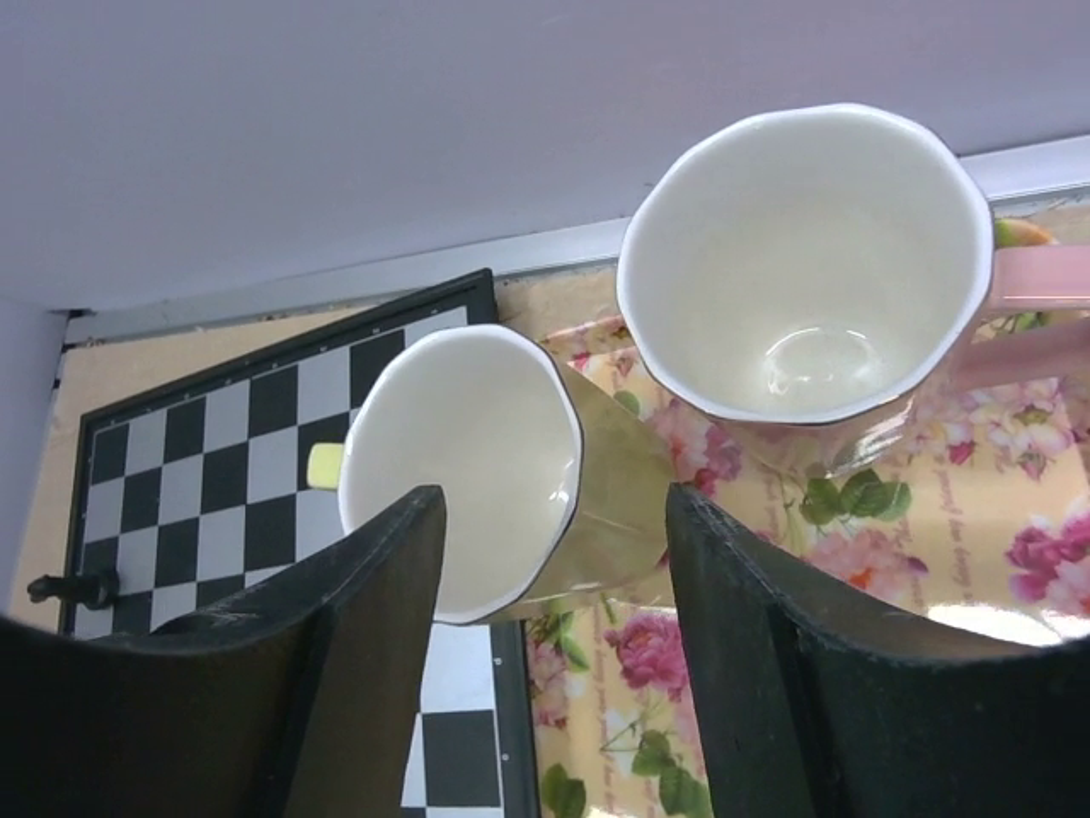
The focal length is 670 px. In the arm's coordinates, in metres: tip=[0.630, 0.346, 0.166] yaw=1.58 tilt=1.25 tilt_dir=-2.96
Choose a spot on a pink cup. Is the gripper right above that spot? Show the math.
Pink cup: at (811, 271)
Where the gripper would land: (582, 512)
Gap right in the image ≈ 0.056 m
Gap up in the image ≈ 0.077 m
Image right, in the arm's axes = (cos(yaw), sin(yaw)) = (cos(1.58), sin(1.58)) = (-0.009, 1.000)
Image up, in the arm's axes = (-sin(yaw), cos(yaw)) = (-1.000, -0.009)
Move = gap right × image right + gap up × image up = 0.056 × (-0.009, 1.000) + 0.077 × (-1.000, -0.009) = (-0.078, 0.055) m
New position = tip + move = (0.630, 0.346) + (-0.078, 0.055) = (0.552, 0.401) m
Length of the move = √((-0.078)² + 0.055²) = 0.095 m
Lined up (within 0.02 m)? 0.095 ≥ 0.02, so no
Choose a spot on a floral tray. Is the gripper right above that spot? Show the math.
Floral tray: at (966, 529)
Where the gripper would land: (582, 512)
Gap right in the image ≈ 0.089 m
Gap up in the image ≈ 0.006 m (measured in the arm's xy plane; from this camera angle, the point appears below the landing spot)
Image right, in the arm's axes = (cos(yaw), sin(yaw)) = (cos(1.58), sin(1.58)) = (-0.009, 1.000)
Image up, in the arm's axes = (-sin(yaw), cos(yaw)) = (-1.000, -0.009)
Move = gap right × image right + gap up × image up = 0.089 × (-0.009, 1.000) + 0.006 × (-1.000, -0.009) = (-0.007, 0.089) m
New position = tip + move = (0.630, 0.346) + (-0.007, 0.089) = (0.623, 0.435) m
Length of the move = √((-0.007)² + 0.089²) = 0.089 m
Lined up (within 0.02 m)? 0.089 ≥ 0.02, so no
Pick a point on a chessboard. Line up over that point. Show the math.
Chessboard: at (195, 501)
Where the gripper would land: (582, 512)
Gap right in the image ≈ -0.278 m
Gap up in the image ≈ 0.044 m
Image right, in the arm's axes = (cos(yaw), sin(yaw)) = (cos(1.58), sin(1.58)) = (-0.009, 1.000)
Image up, in the arm's axes = (-sin(yaw), cos(yaw)) = (-1.000, -0.009)
Move = gap right × image right + gap up × image up = -0.278 × (-0.009, 1.000) + 0.044 × (-1.000, -0.009) = (-0.041, -0.278) m
New position = tip + move = (0.630, 0.346) + (-0.041, -0.278) = (0.589, 0.068) m
Length of the move = √((-0.041)² + (-0.278)²) = 0.281 m
Lined up already (within 0.02 m)? 0.281 ≥ 0.02, so no
